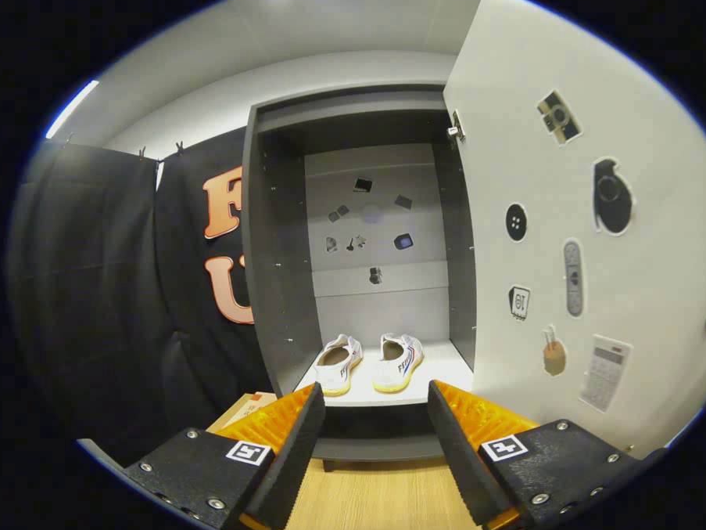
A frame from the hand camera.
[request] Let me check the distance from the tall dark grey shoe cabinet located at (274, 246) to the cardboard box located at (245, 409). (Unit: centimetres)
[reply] Roughly 59.5 cm in a straight line.
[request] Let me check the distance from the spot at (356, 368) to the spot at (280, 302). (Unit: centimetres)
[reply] Roughly 21.7 cm in a straight line.
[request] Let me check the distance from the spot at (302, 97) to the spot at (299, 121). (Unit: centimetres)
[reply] Roughly 5.8 cm in a straight line.
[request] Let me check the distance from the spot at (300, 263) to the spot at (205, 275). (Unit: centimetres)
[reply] Roughly 48.3 cm in a straight line.
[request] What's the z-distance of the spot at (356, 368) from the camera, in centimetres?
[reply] Roughly 48.3 cm from the viewpoint.
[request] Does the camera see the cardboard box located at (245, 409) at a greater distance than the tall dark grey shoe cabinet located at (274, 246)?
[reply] Yes.
